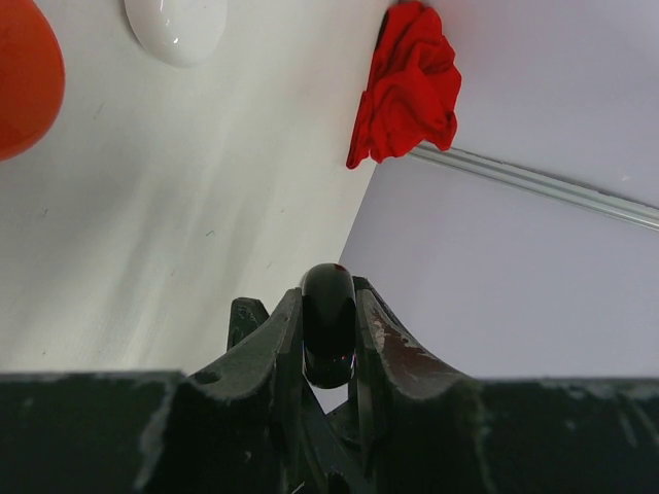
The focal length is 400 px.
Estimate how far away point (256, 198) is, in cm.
31.4
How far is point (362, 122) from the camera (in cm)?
53.2
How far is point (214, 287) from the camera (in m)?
0.296
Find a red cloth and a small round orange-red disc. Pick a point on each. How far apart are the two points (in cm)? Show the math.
Red cloth: at (410, 95), depth ≈ 49.7 cm
Small round orange-red disc: at (31, 56), depth ≈ 10.5 cm
Difference in the image plane ≈ 22.1 cm
Depth difference = 49.7 - 10.5 = 39.2 cm
Total distance = √(difference in the image plane² + depth difference²) = √(22.1² + 39.2²) = 45.0 cm
